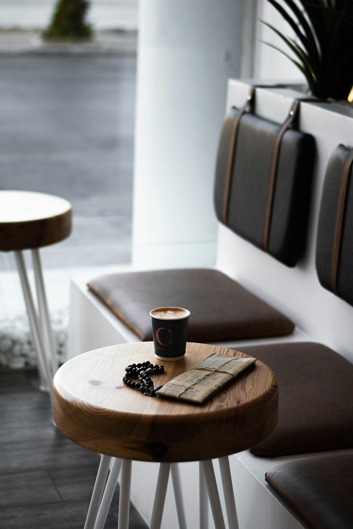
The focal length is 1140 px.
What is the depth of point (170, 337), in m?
2.105
